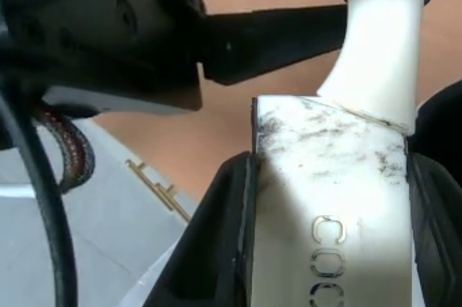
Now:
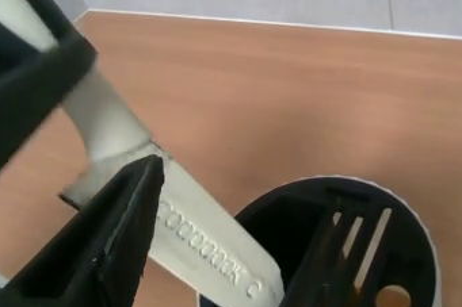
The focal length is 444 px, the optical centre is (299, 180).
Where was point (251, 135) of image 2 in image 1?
hidden
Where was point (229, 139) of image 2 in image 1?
hidden
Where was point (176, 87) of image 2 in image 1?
out of view
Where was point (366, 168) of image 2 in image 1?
out of view
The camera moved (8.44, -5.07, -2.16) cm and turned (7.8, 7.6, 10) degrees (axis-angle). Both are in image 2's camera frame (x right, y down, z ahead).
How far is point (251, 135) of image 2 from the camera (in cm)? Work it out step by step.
Match in image 1: hidden, so can't triangulate
Estimated depth ≈ 68.7 cm
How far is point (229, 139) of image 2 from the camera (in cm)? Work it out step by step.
Match in image 1: hidden, so can't triangulate
Estimated depth ≈ 69.5 cm
